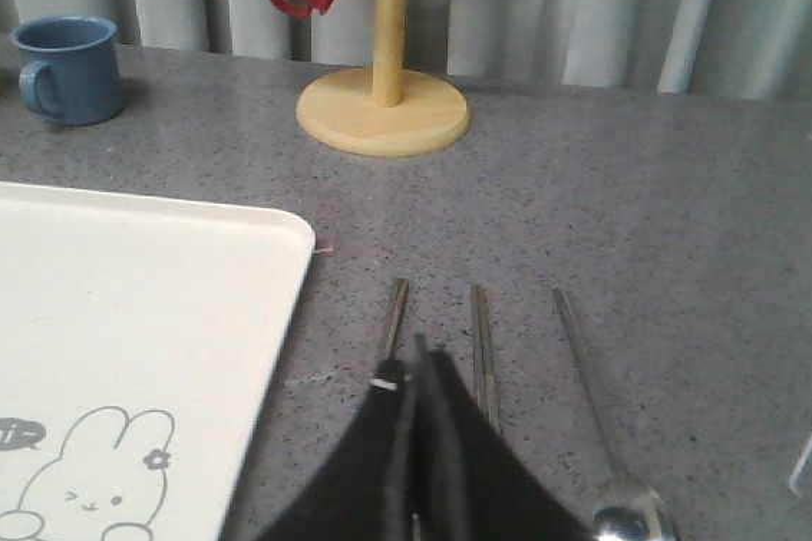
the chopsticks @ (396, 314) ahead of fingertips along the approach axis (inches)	10.3
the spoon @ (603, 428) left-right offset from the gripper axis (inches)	3.7 to the right
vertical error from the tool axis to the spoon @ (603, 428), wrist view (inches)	5.9 down
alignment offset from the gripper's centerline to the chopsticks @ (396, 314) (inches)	0.4 to the left and 4.8 down
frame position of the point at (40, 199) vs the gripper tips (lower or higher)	higher
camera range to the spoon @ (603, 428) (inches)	13.8
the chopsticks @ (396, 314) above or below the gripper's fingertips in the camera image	above
